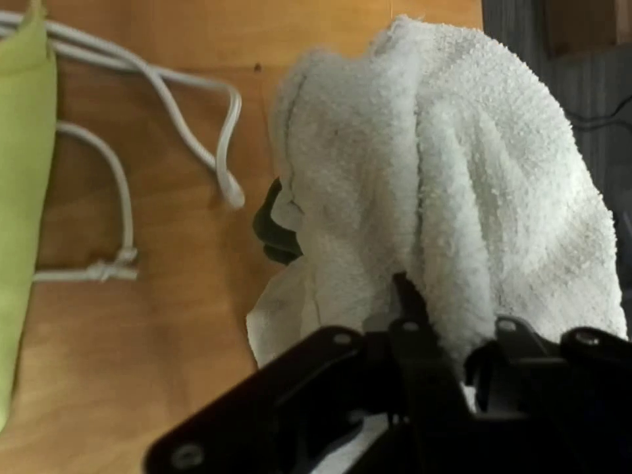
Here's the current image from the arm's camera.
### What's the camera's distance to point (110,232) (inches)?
12.2 inches.

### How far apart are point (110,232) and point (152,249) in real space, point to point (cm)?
2.7 centimetres.

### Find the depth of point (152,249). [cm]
32.0 centimetres.

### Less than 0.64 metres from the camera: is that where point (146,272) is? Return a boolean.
True

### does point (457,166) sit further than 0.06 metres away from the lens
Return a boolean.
True

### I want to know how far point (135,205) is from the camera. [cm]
31.4 centimetres.

